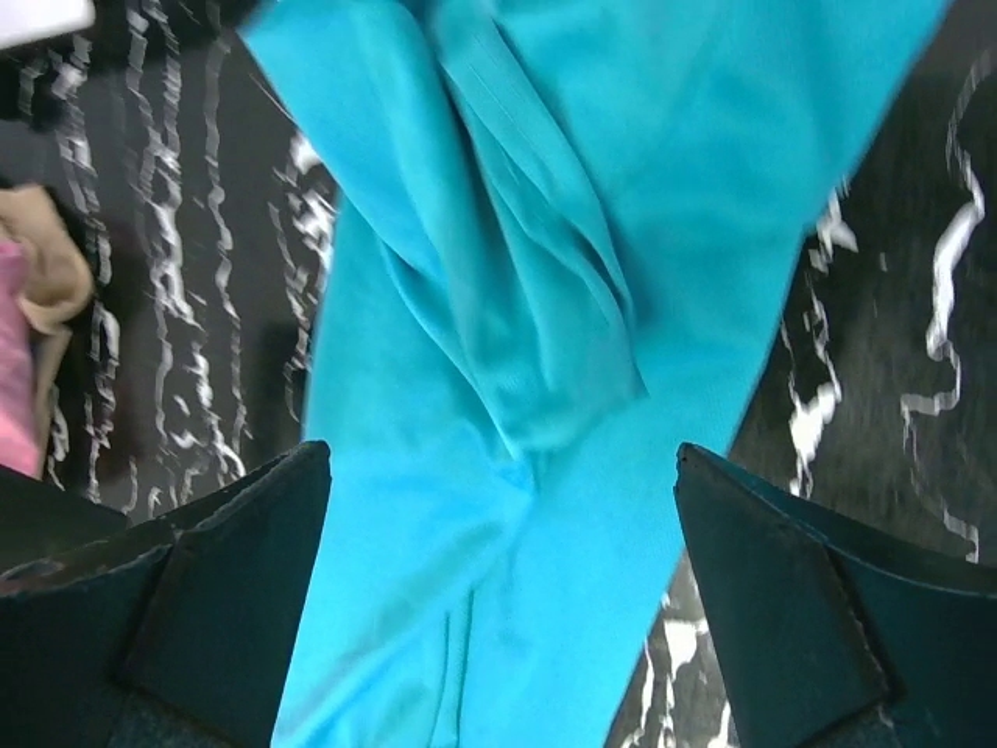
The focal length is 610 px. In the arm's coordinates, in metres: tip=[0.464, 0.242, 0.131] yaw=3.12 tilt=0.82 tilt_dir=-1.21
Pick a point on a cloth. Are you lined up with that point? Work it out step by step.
Cloth: pixel (586, 183)
Where the gripper would land if lowered straight down: (583, 406)
Gap right in the picture: about 0.001 m
Gap up in the picture: about 0.080 m
Picture right, in the arm's axes = (cos(yaw), sin(yaw)) = (cos(3.12), sin(3.12)) = (-1.000, 0.022)
Picture up, in the arm's axes = (-sin(yaw), cos(yaw)) = (-0.022, -1.000)
Move = gap right * picture right + gap up * picture up = 0.001 * (-1.000, 0.022) + 0.080 * (-0.022, -1.000) = (-0.003, -0.080) m
New position = tip + move = (0.464, 0.242) + (-0.003, -0.080) = (0.461, 0.162) m
Distance to move = sqrt((-0.003)^2 + (-0.080)^2) = 0.080 m
Lined up (within 0.02 m)? 0.080 >= 0.02, so no
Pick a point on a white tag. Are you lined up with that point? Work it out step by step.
White tag: pixel (42, 27)
Where the gripper would land if lowered straight down: (583, 406)
Gap right in the picture: about -0.270 m
Gap up in the picture: about 0.173 m
Picture right, in the arm's axes = (cos(yaw), sin(yaw)) = (cos(3.12), sin(3.12)) = (-1.000, 0.022)
Picture up, in the arm's axes = (-sin(yaw), cos(yaw)) = (-0.022, -1.000)
Move = gap right * picture right + gap up * picture up = -0.270 * (-1.000, 0.022) + 0.173 * (-0.022, -1.000) = (0.266, -0.179) m
New position = tip + move = (0.464, 0.242) + (0.266, -0.179) = (0.730, 0.063) m
Distance to move = sqrt(0.266^2 + (-0.179)^2) = 0.321 m
Lined up (within 0.02 m)? 0.321 >= 0.02, so no
